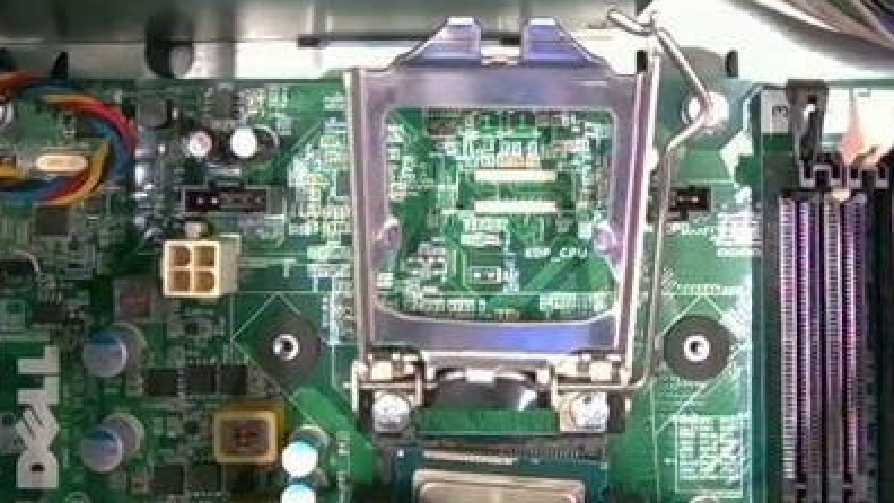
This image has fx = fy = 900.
Operator: Any idea how wide the white connector at (197, 267) is, in cm? Return JSON.
Robot: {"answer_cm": 1.3}
Operator: How far off is the white connector at (197, 267) from whoever took this picture, in cm? Return JSON.
Robot: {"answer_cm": 15.3}
